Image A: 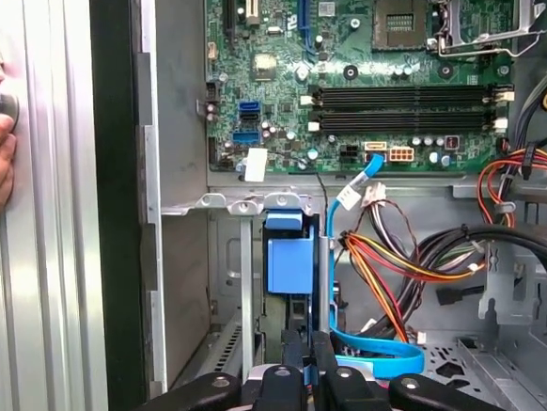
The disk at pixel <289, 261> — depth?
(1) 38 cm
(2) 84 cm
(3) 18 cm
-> 3
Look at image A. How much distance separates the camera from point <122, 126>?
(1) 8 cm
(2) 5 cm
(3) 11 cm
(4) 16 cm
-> 4
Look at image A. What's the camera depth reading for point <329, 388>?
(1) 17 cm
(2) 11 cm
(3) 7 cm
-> 2
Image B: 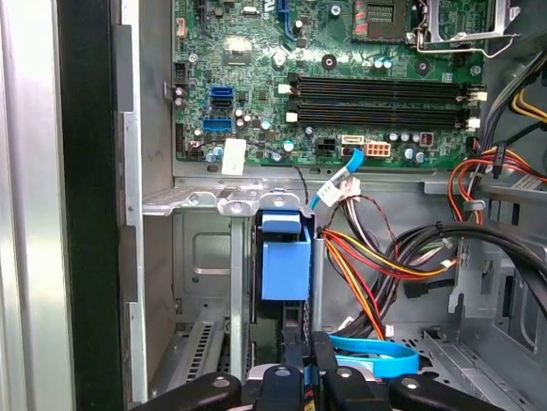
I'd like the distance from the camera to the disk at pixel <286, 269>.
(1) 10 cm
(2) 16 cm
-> 2
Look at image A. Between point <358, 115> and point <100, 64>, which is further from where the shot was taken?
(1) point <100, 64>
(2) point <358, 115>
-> 2
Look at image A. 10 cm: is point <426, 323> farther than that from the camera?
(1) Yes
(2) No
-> 1
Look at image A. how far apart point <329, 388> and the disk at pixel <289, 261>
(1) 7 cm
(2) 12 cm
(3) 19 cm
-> 1
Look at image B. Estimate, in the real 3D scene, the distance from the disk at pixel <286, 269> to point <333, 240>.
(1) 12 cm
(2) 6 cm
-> 1
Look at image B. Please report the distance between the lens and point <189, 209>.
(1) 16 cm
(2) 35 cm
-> 1
